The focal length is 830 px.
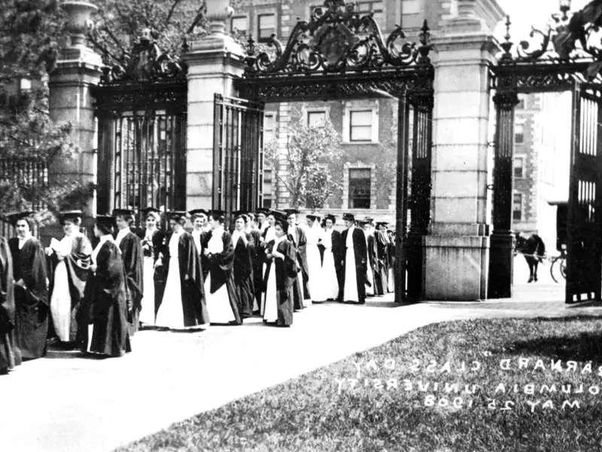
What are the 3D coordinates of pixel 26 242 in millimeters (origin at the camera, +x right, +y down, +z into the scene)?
(-3176, 187, 9641)

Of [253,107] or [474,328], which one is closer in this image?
[474,328]

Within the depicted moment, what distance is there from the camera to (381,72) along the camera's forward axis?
15750mm

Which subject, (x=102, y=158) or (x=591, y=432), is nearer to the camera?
(x=591, y=432)

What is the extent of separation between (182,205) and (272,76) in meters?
3.23

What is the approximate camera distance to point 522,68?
15.1m

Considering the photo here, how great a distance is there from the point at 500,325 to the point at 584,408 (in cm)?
438

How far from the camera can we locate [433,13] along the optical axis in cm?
4153

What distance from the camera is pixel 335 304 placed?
17.5m

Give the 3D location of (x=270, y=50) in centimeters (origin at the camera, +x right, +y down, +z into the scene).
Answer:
(-124, -713, 3394)

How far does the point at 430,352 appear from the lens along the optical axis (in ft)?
31.6

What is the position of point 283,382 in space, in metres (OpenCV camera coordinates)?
(-0.17, 1.54, 8.19)

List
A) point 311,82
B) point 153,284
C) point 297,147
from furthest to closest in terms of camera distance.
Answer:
point 297,147
point 311,82
point 153,284

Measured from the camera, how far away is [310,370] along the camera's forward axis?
8.83m

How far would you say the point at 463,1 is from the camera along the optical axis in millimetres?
15414

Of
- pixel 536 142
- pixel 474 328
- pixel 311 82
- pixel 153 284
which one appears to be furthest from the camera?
pixel 536 142

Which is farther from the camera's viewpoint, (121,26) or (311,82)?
(121,26)

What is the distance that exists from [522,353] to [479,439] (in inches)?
139

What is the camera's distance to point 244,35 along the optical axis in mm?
31875

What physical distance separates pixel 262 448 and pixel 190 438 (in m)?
0.56

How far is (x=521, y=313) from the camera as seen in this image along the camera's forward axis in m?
13.1

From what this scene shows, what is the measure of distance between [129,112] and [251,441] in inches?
586

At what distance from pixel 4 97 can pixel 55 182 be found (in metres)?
2.00
